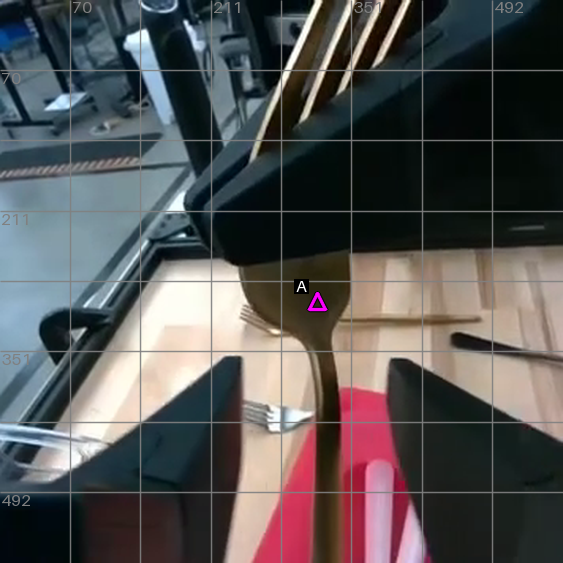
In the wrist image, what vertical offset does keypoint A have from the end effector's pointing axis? Looks like 1.7 cm up.
